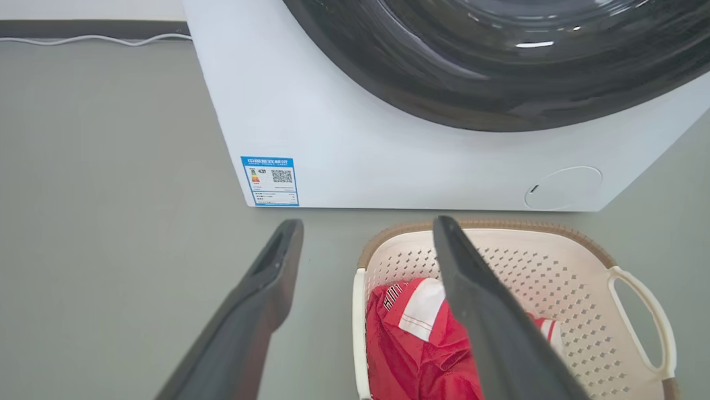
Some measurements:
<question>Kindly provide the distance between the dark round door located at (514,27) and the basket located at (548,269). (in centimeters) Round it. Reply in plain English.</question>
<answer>Straight-line distance, the dark round door located at (514,27) to the basket located at (548,269): 28 centimeters.</answer>
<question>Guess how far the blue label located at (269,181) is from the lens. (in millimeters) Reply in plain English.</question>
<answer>Seen from the camera, the blue label located at (269,181) lies at a depth of 454 millimeters.</answer>
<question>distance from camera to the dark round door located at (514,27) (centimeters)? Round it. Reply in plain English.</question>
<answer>Seen from the camera, the dark round door located at (514,27) lies at a depth of 27 centimeters.</answer>
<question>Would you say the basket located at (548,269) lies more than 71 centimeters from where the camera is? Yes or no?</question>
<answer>no</answer>
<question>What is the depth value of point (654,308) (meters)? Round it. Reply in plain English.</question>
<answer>In this image, the depth of point (654,308) is roughly 0.29 meters.</answer>
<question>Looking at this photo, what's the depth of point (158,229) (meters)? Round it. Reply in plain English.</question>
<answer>From the lens, point (158,229) is about 0.49 meters away.</answer>
